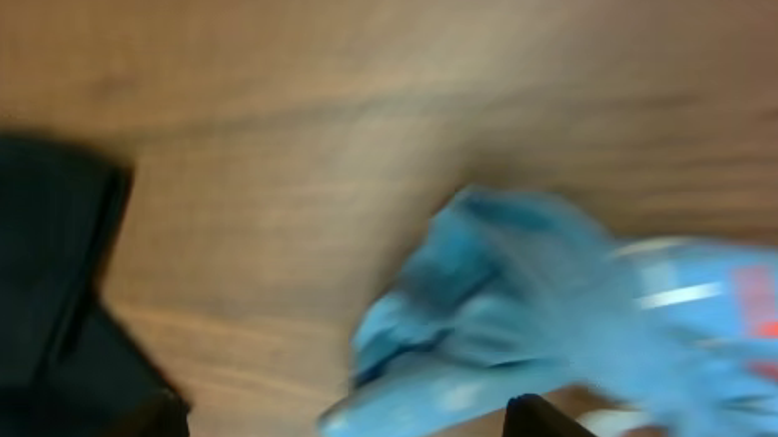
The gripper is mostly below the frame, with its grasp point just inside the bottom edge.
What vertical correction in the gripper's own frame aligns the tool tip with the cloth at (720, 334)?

Down: 6.2 centimeters

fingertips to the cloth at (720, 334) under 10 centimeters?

Nope

